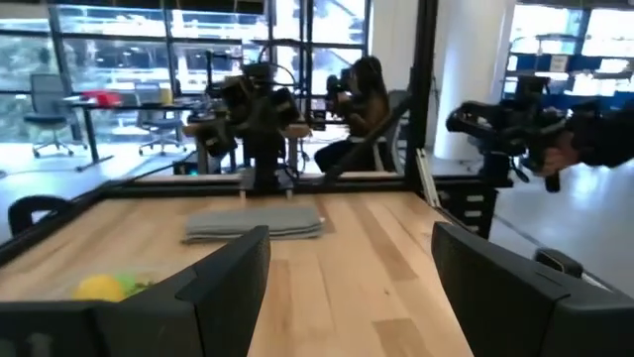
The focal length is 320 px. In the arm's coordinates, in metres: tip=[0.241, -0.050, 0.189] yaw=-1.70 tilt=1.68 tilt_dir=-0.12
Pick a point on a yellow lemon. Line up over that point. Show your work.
Yellow lemon: pixel (100, 287)
Where the gripper would land: below the image
Gap right in the image ≈ -0.212 m
Gap up in the image ≈ 0.161 m
Image right, in the arm's axes = (cos(yaw), sin(yaw)) = (cos(-1.70), sin(-1.70)) = (-0.129, -0.992)
Image up, in the arm's axes = (-sin(yaw), cos(yaw)) = (0.992, -0.129)
Move = gap right * image right + gap up * image up = -0.212 * (-0.129, -0.992) + 0.161 * (0.992, -0.129) = (0.187, 0.190) m
Target = tip + move = (0.241, -0.050) + (0.187, 0.190) = (0.428, 0.140) m
Distance to move = sqrt(0.187^2 + 0.190^2) = 0.267 m
Lined up to begin with (within 0.02 m)? 0.267 >= 0.02, so no
